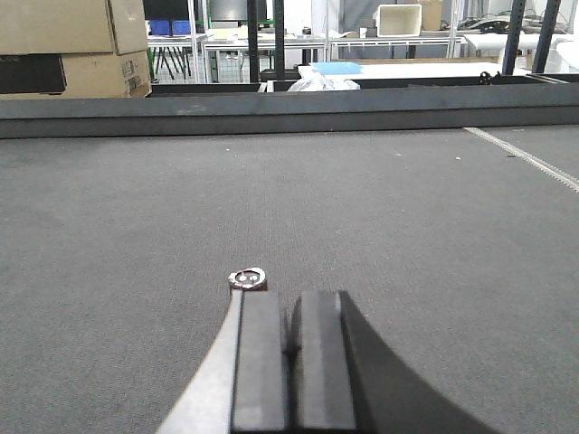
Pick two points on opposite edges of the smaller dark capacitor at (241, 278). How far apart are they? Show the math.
Actual size ≈ 3.5 cm
Endpoints: (227, 278), (266, 278)
Apparent size = 266 - 227 = 39 px
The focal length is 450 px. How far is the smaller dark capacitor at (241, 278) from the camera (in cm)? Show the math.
Depth = focal length · actual size / apparent size = 450 · 3.5 / 39 = 40.4 cm
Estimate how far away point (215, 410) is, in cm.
7.7
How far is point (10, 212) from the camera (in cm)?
60.3
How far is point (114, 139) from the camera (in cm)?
94.3
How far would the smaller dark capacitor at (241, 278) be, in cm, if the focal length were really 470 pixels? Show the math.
Depth = focal length · actual size / apparent size = 470 · 3.5 / 39 = 42.2 cm
